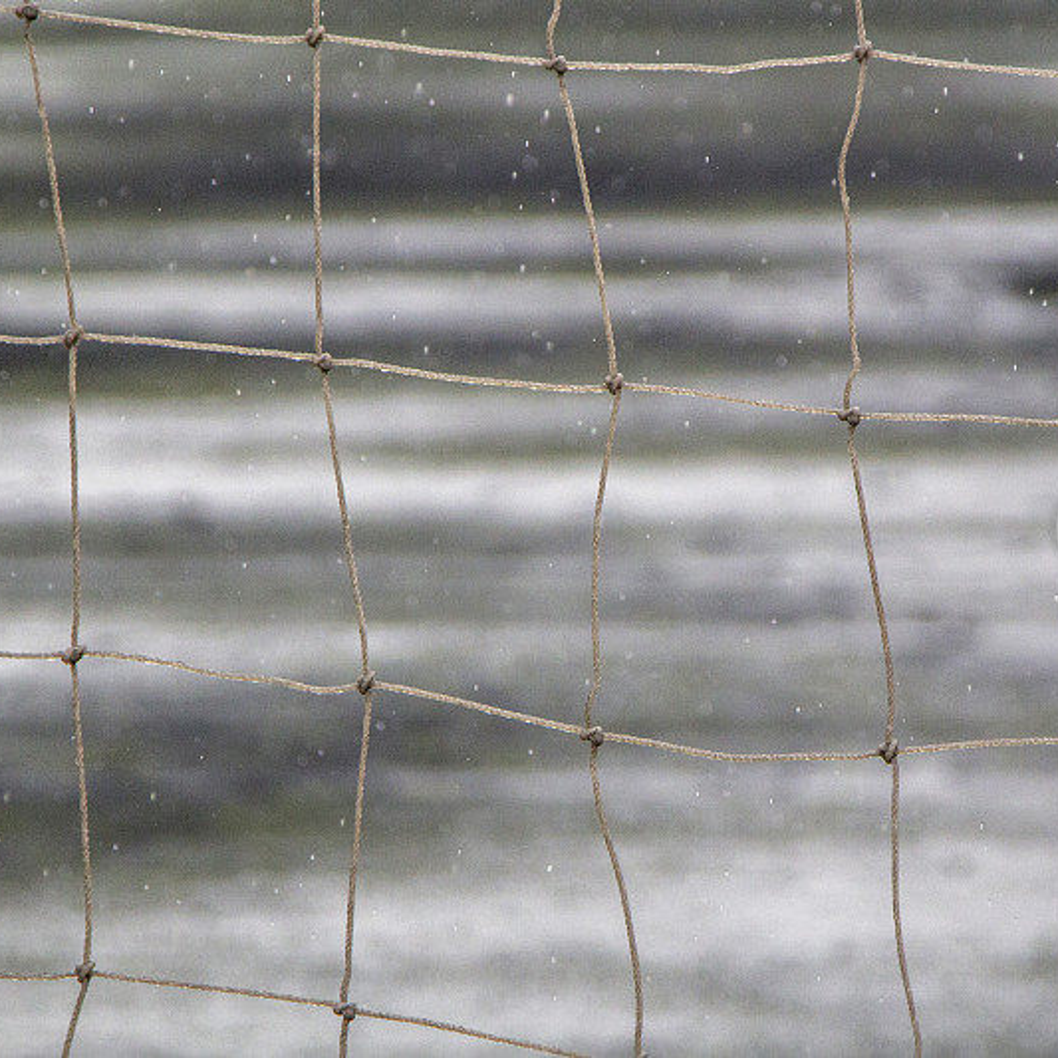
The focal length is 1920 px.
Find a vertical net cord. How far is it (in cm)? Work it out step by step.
Position in the image: (868, 548)
Endpoints: (860, 0), (916, 1049)
Apparent size = √((916 − 860)² + (1049 − 0)²) = 1050 px
True size ≈ 38.9 cm
Depth = focal length × true size ÷ apparent size = 1920 × 38.9 ÷ 1050 = 71.1 cm
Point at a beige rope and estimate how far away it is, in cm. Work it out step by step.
Position in the image: (72, 652)
Endpoints: (32, 8), (72, 1049)
Apparent size = √((72 − 32)² + (1049 − 8)²) = 1042 px
True size ≈ 39.1 cm
Depth = focal length × true size ÷ apparent size = 1920 × 39.1 ÷ 1042 = 72.0 cm
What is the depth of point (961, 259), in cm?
75.6
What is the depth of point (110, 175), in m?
0.765
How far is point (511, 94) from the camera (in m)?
0.761
